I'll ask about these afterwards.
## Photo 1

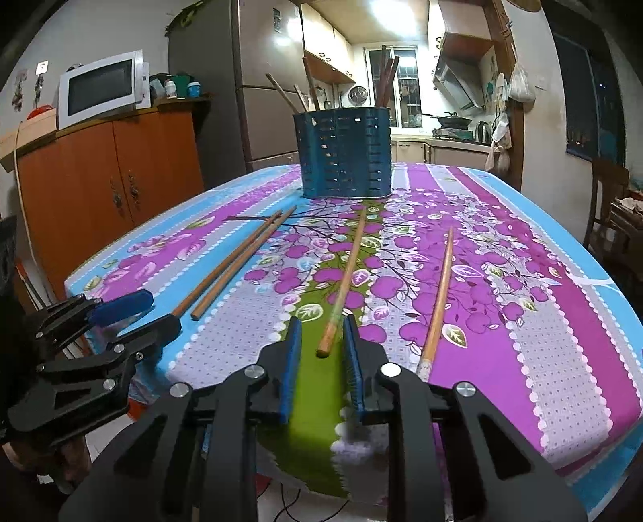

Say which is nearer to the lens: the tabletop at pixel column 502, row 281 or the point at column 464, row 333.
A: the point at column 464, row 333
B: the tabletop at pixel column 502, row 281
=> A
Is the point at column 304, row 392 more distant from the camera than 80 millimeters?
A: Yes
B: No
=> A
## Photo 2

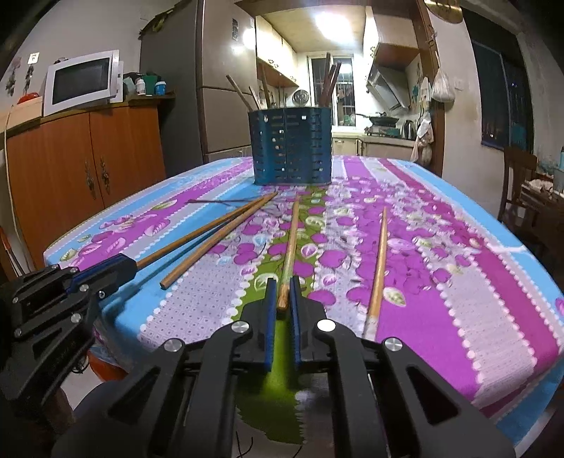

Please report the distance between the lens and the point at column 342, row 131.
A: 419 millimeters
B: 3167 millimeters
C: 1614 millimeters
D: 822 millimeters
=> B
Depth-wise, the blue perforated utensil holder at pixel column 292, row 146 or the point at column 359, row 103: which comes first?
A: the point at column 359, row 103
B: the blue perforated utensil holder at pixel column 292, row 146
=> B
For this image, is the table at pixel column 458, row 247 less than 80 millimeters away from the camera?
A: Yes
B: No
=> B
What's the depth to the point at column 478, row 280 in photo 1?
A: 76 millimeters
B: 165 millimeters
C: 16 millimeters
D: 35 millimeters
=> B
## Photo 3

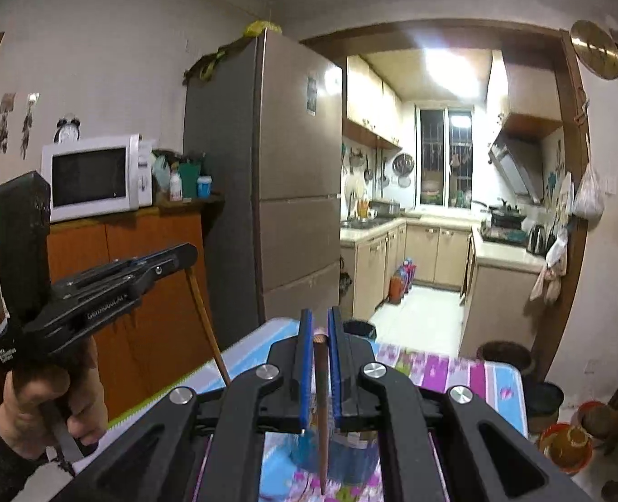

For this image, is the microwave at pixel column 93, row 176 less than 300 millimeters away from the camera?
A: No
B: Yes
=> A
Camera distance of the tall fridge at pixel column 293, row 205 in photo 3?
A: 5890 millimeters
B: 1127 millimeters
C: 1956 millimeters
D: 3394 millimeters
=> B
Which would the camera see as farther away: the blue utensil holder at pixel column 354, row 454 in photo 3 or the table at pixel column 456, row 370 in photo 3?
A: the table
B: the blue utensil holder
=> A
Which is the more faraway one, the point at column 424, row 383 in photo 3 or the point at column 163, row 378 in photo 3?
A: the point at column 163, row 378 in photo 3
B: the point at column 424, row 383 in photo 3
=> A
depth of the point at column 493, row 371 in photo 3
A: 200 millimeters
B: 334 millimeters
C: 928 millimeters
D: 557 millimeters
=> D
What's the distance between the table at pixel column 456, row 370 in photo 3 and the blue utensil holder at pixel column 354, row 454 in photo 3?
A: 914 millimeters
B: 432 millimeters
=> B
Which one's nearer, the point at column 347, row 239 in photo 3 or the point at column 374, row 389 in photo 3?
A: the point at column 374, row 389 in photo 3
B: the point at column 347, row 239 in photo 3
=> A
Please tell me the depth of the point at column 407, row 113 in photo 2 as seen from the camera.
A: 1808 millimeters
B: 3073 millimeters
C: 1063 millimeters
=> A
